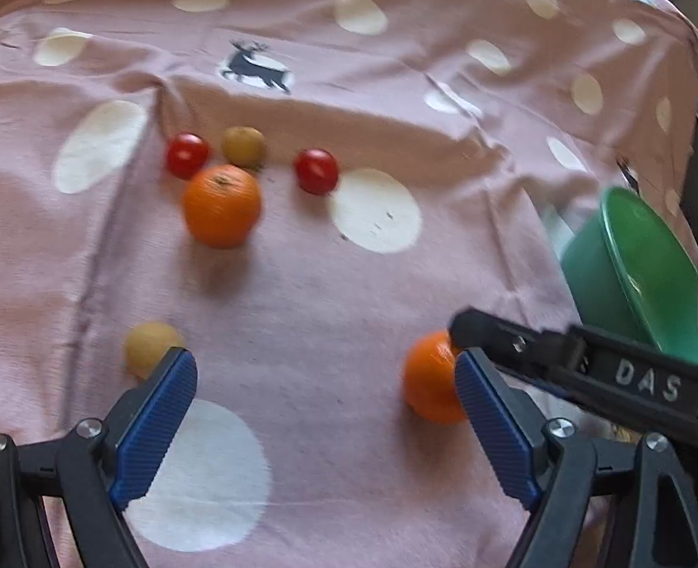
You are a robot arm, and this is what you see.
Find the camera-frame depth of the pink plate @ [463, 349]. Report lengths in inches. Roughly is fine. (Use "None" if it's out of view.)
None
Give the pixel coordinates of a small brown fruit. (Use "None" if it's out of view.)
[151, 348]
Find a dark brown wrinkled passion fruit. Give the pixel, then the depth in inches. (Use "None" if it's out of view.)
None
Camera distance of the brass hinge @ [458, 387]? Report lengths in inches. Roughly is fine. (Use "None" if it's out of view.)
None
